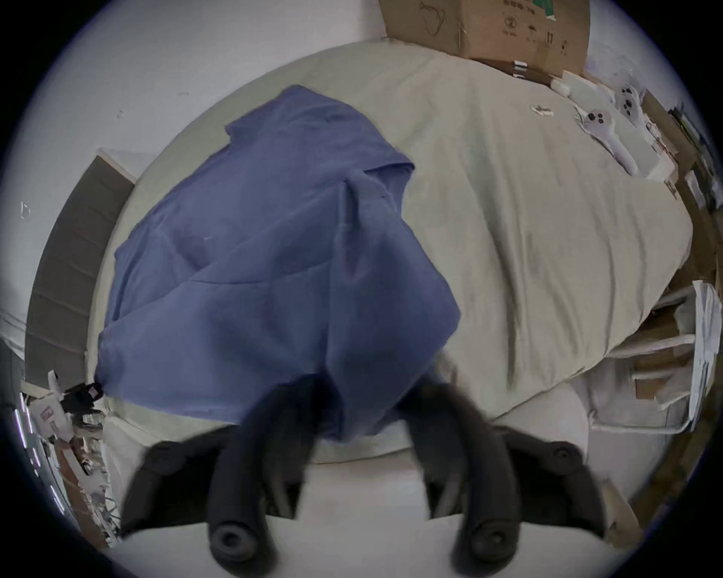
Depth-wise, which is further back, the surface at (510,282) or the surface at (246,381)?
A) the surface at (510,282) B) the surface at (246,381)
B)
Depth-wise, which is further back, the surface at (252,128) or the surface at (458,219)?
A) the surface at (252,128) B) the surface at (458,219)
A)
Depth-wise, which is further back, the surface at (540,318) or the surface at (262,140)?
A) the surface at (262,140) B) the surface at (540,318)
A)
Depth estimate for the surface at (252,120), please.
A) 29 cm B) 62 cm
A)
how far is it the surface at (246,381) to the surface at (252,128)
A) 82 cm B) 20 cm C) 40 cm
C)
